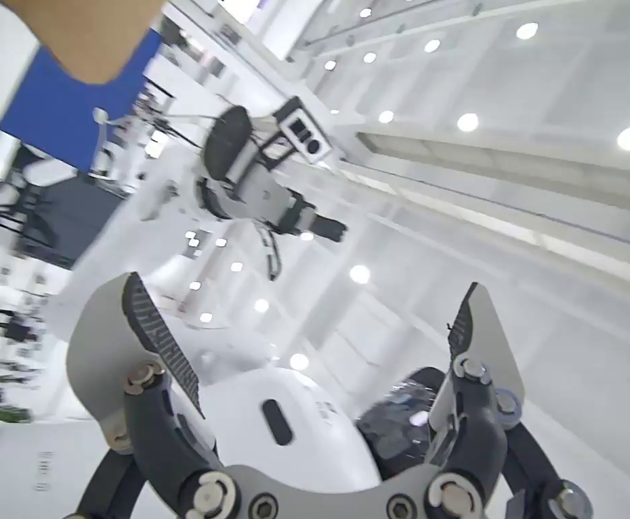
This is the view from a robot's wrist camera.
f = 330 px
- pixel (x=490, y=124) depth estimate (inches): 194
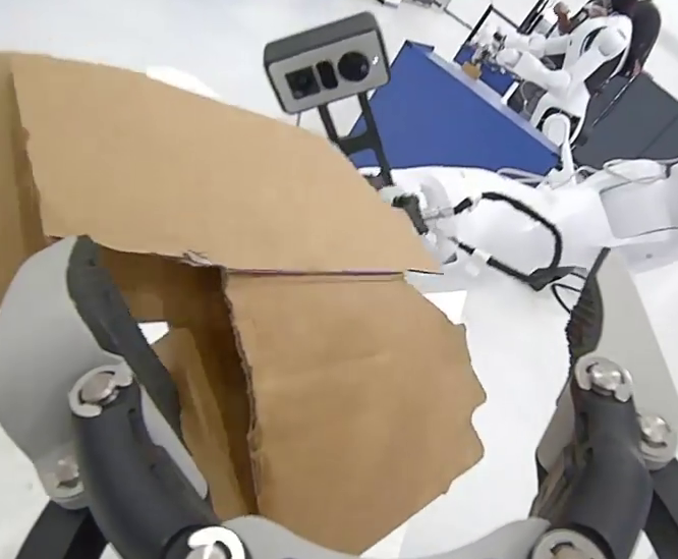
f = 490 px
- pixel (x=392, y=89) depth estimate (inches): 61
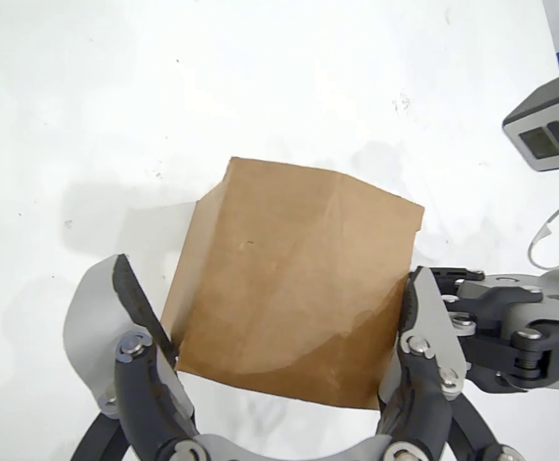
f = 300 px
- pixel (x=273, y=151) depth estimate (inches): 9
